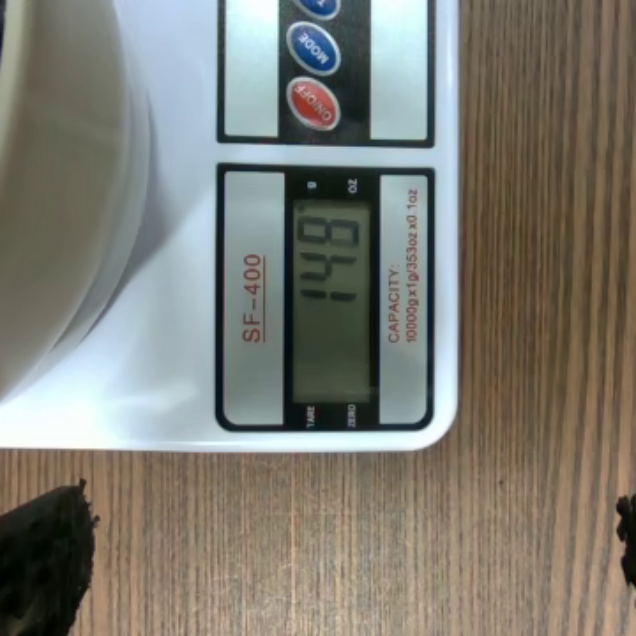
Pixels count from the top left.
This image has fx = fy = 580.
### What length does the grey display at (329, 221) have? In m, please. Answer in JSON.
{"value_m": 0.051}

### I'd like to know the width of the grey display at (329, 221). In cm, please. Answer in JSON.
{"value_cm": 2.0}

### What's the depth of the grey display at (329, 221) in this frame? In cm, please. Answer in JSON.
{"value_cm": 14.8}

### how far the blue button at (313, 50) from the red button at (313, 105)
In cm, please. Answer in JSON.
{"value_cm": 1.4}

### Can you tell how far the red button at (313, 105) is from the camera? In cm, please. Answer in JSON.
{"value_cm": 14.7}

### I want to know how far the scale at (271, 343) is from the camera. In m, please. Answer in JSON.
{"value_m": 0.146}

